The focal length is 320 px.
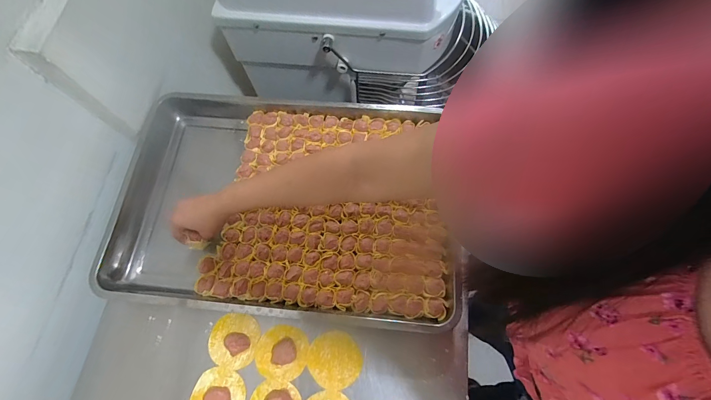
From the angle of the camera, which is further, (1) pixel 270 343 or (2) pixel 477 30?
(2) pixel 477 30

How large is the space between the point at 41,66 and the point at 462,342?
2.391 ft

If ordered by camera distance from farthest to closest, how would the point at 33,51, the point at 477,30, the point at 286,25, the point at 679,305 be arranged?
the point at 477,30, the point at 286,25, the point at 33,51, the point at 679,305

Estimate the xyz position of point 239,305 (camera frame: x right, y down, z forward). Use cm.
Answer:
(-17.6, 16.2, 48.7)

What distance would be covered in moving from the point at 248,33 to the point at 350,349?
0.660 metres

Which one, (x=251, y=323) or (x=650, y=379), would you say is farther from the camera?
(x=251, y=323)

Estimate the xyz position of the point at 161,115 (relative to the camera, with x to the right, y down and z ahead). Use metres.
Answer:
(-0.391, -0.169, 0.642)

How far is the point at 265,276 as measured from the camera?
0.522 meters

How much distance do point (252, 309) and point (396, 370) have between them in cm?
24.0

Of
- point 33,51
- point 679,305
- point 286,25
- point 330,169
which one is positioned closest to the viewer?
point 679,305

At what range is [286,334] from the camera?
515 millimetres

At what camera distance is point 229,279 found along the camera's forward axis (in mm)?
520

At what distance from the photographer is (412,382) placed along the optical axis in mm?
485

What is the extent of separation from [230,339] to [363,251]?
0.247m

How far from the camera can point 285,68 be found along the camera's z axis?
0.782 metres

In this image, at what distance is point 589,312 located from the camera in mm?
207

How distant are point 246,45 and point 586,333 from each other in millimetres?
784

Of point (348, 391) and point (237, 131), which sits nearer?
point (348, 391)

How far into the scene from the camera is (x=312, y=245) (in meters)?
0.534

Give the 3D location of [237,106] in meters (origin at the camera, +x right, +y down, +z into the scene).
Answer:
(-0.238, -0.188, 0.641)

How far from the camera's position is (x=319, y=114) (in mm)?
619

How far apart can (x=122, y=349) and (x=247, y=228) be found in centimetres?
40.8

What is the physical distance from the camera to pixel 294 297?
507mm
